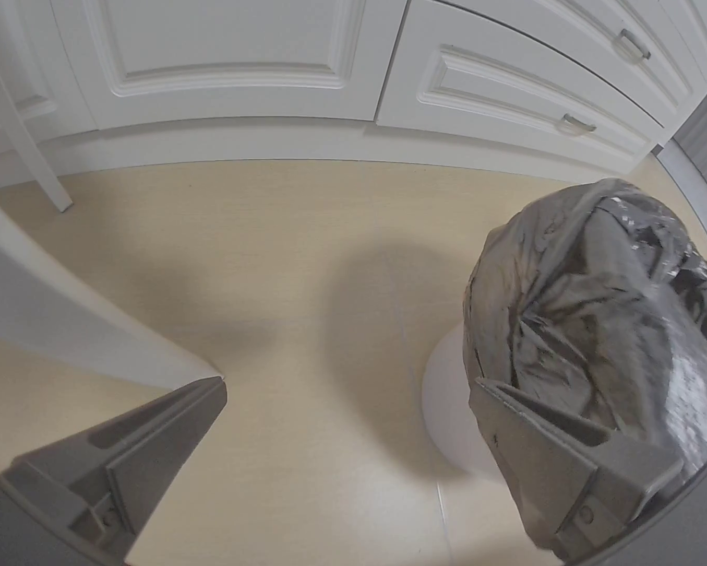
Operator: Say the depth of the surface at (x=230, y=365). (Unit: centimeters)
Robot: ~26.4 cm
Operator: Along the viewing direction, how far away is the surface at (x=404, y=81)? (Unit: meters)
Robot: ~0.289 m
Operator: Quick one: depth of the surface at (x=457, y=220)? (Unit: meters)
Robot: ~0.413 m
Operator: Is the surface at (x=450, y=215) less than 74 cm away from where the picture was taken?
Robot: yep
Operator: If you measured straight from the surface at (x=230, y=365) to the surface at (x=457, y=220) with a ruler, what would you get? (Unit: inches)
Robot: ~15.0 in
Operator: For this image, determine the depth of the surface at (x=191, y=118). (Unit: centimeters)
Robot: ~28.1 cm
